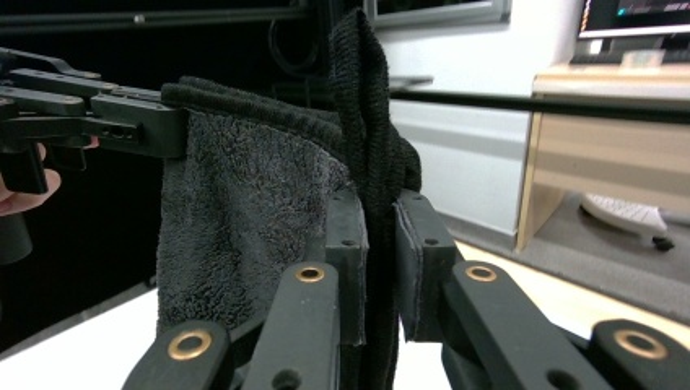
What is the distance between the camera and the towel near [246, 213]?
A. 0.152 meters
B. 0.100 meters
A
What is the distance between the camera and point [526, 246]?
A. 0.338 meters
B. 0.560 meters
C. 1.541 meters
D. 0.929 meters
C
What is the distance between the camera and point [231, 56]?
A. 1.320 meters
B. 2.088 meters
A
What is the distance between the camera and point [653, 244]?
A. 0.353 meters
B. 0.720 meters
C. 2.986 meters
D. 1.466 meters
D
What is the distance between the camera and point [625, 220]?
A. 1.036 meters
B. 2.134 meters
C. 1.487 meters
C
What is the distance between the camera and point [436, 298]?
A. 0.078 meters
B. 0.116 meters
A
